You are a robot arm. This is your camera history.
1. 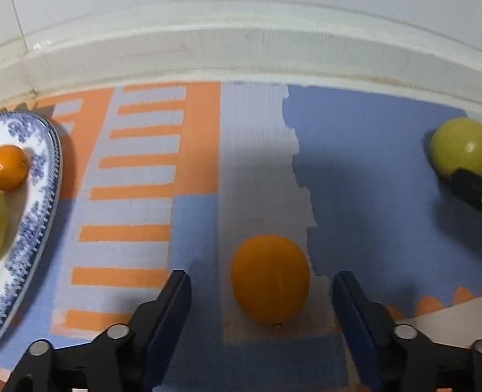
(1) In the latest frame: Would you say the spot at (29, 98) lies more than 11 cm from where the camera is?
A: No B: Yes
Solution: B
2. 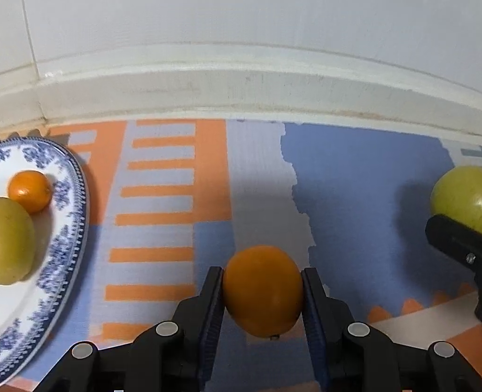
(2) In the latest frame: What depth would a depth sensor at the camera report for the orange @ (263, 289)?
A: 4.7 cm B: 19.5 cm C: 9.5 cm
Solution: C
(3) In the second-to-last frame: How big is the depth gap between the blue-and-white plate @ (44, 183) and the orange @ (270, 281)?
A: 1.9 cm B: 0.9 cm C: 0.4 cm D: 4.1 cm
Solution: D
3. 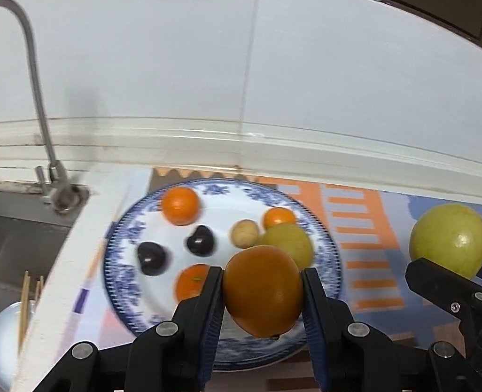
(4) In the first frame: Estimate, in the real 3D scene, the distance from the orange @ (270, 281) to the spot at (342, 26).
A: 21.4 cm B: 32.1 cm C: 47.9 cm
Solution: A
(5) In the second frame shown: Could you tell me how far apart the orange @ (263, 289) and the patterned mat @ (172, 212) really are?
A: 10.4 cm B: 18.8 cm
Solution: A
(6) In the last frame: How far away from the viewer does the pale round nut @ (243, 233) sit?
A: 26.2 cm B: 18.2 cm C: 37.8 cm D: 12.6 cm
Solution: A
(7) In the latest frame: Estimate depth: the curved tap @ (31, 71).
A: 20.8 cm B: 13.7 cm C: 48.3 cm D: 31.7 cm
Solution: A
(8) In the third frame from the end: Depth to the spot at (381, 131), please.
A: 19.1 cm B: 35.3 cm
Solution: A
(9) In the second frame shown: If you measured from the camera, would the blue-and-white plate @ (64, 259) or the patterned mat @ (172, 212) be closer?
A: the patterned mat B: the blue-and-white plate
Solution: B
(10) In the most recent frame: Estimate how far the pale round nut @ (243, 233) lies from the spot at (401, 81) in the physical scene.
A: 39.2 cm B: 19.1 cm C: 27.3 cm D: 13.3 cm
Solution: C
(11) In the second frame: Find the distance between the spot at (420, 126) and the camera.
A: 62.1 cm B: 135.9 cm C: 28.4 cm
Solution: C
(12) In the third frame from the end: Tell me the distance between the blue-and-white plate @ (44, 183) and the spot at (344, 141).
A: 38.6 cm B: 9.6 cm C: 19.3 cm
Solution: C
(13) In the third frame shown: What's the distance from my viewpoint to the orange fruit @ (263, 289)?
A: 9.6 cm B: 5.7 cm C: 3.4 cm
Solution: A
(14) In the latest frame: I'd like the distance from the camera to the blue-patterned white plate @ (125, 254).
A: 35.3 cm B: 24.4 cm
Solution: B
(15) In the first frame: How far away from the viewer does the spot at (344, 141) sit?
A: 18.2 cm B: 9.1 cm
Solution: A
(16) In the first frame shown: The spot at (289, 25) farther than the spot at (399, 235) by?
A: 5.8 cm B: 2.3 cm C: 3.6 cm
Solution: A
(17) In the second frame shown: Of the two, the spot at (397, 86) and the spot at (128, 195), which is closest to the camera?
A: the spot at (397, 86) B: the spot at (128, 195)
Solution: B
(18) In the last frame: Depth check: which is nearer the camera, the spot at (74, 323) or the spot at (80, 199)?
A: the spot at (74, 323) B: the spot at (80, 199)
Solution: A
